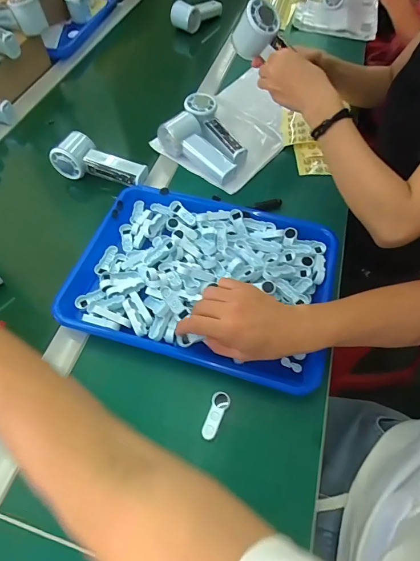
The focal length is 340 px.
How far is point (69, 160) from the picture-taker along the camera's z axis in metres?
0.537

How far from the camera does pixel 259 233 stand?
18.95 inches

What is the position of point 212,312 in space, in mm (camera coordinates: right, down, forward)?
(3, 34, 354)

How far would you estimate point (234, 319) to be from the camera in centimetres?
33.8

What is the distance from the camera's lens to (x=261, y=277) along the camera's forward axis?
43.7 cm

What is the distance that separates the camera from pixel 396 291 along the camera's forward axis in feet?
1.276

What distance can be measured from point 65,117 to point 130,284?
0.626m

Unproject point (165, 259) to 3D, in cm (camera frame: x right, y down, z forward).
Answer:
(-6.1, -2.8, 45.4)

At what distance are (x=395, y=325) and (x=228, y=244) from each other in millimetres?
230

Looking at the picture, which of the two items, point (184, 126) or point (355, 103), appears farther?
point (355, 103)

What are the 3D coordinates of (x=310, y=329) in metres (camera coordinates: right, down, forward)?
(0.105, 0.051, 0.350)

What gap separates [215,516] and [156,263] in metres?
0.322

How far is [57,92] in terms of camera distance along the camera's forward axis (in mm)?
781

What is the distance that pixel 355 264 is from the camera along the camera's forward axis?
713 millimetres

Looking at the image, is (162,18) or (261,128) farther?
(162,18)

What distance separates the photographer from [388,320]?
1.202 feet

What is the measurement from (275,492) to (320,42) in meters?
1.040

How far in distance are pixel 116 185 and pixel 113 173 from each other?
0.028m

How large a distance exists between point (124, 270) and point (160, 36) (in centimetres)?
117.5

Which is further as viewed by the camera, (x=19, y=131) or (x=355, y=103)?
(x=19, y=131)

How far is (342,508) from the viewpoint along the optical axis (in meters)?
0.398

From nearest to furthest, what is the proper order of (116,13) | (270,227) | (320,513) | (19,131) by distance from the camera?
(320,513) < (270,227) < (19,131) < (116,13)

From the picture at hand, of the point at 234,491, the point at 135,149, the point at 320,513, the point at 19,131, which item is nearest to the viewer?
the point at 234,491
